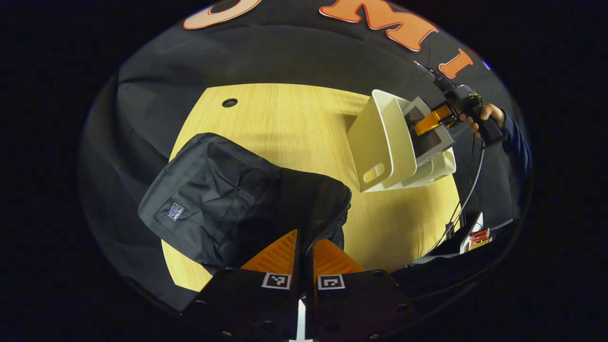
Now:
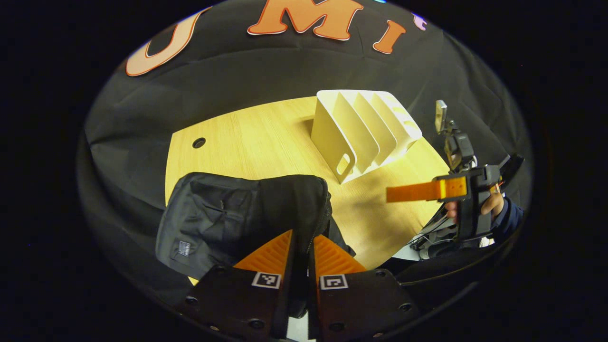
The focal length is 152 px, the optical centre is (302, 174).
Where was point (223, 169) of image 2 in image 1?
[244, 138]
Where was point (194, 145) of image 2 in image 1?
[224, 104]
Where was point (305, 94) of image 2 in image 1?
[354, 89]
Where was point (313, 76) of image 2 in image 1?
[370, 74]
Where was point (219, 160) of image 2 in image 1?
[244, 125]
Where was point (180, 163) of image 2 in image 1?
[203, 117]
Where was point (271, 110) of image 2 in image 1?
[316, 94]
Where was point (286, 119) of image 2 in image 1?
[327, 107]
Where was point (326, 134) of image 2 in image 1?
[367, 136]
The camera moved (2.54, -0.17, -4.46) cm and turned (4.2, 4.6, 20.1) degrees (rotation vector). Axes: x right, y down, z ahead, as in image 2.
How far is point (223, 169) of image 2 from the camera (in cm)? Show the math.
Match in image 1: (244, 138)
Lens distortion: too large to triangulate
Depth ≈ 42.5 cm
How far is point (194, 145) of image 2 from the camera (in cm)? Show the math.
Match in image 1: (224, 104)
Lens distortion: too large to triangulate
Depth ≈ 47.0 cm
